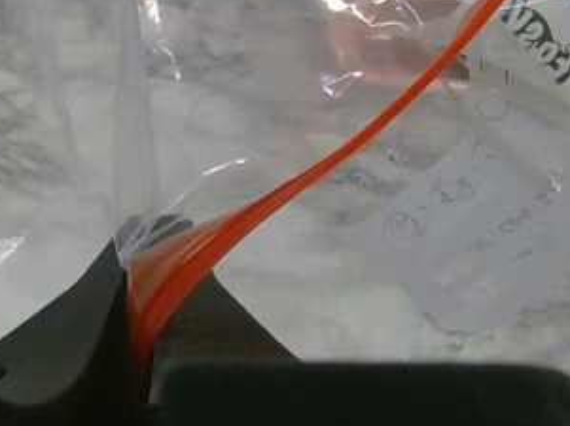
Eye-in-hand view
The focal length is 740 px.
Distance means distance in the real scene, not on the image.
Next, the distance between the point at 271,150 and the point at 290,93. No need to be exact. Say it as you would aloud. Three centimetres
Estimate the distance from the camera to the point at 296,230. No need to be exact. Say it as you would aloud. Thirty-five centimetres
Estimate the camera's range to the point at 243,53. No need to be exact. Say it as you would aloud. Thirty-two centimetres
If you measured straight from the point at 55,105 to the point at 296,230 with a ruler, what would you get? No need to be exact. Say it as you would aloud. Twelve centimetres
